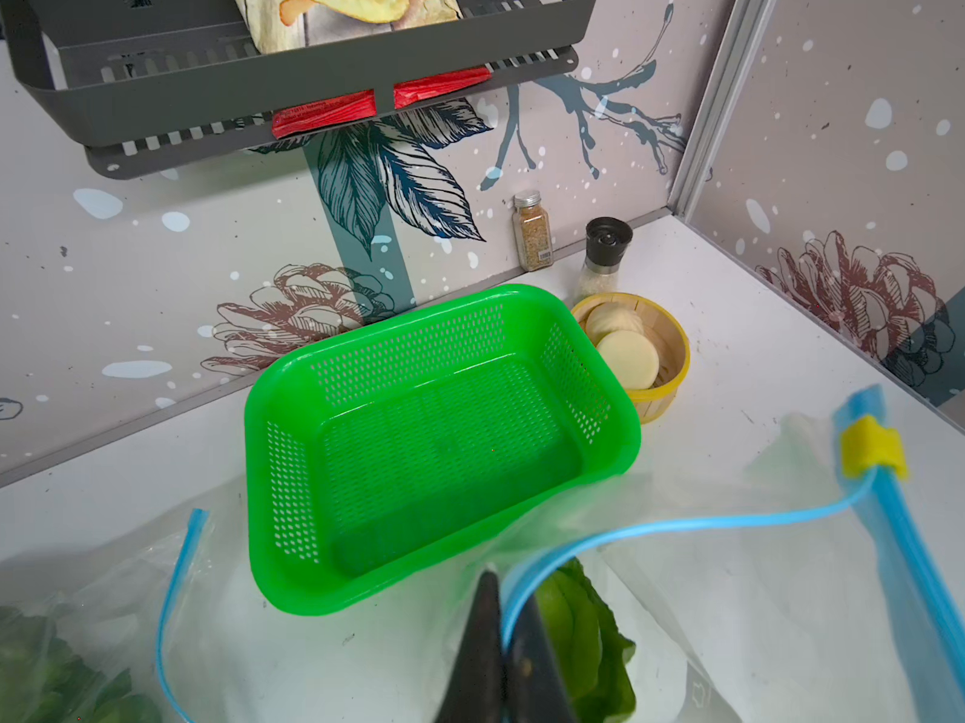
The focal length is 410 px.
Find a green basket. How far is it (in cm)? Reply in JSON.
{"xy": [433, 419], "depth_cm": 52.4}
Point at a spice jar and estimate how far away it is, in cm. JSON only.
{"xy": [529, 218], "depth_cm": 65.2}
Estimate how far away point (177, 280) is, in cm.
48.3
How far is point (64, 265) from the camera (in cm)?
42.0
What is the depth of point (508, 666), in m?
0.070
